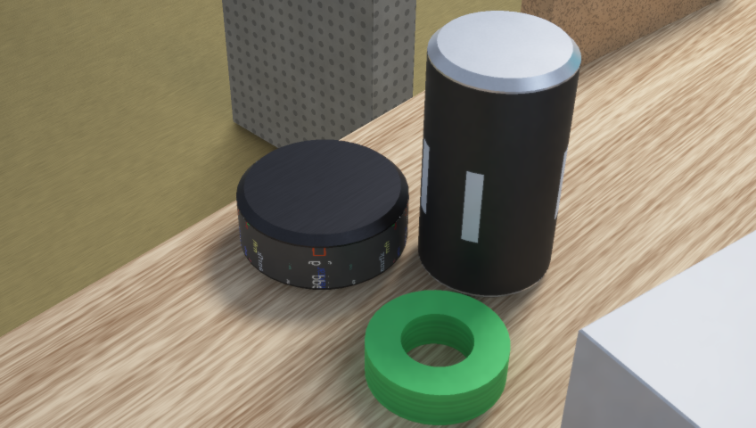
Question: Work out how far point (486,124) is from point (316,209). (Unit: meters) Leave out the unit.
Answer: 0.102

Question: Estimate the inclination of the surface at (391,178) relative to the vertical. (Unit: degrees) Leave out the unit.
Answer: 90

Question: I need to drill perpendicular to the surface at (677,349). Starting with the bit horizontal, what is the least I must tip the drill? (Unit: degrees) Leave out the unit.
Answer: 90

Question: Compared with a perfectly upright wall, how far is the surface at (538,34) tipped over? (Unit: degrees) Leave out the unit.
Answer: 90

